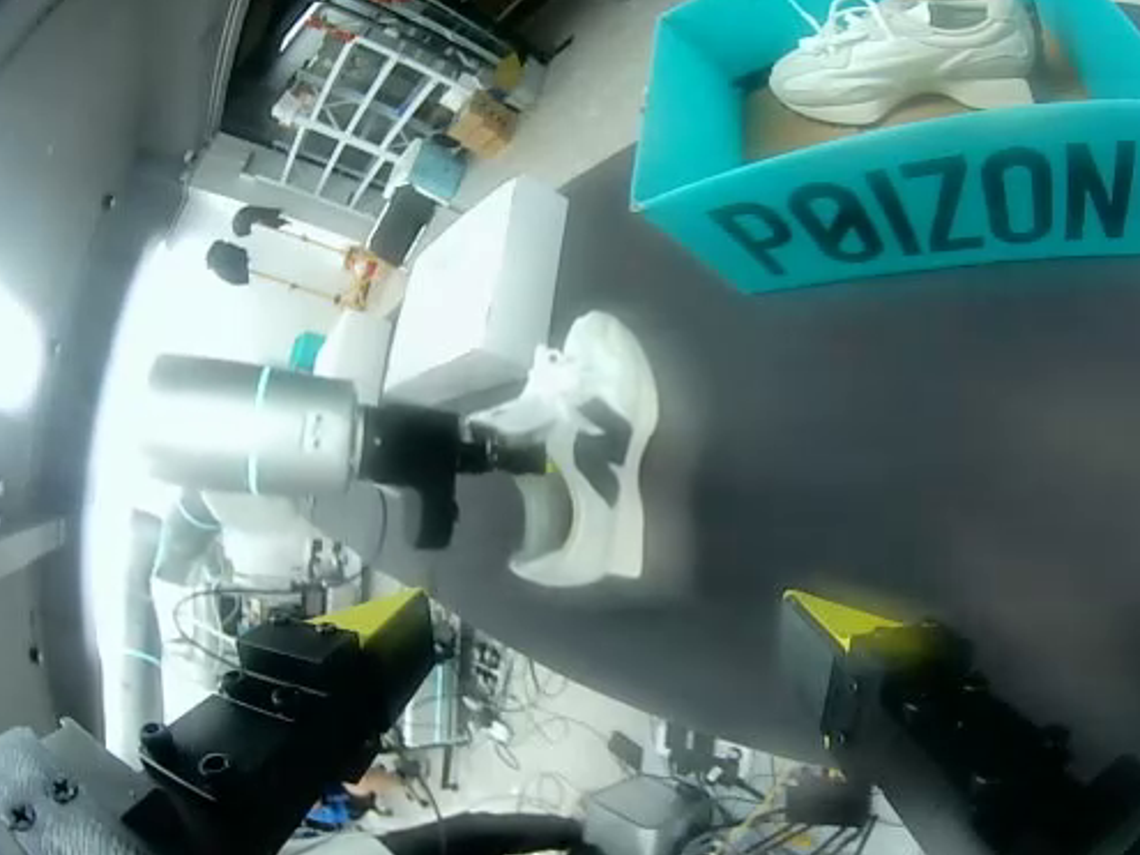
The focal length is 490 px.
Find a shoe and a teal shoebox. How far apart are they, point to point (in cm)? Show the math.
Shoe: pixel (588, 399), depth ≈ 46.7 cm
Teal shoebox: pixel (910, 210), depth ≈ 25.5 cm
Difference in the image plane ≈ 25.0 cm
Depth difference = 46.7 - 25.5 = 21.2 cm
Distance = √(difference in the image plane² + depth difference²) = √(25.0² + 21.2²) = 32.8 cm
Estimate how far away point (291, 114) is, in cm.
269.9
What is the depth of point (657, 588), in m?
0.442
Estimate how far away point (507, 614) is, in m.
0.601
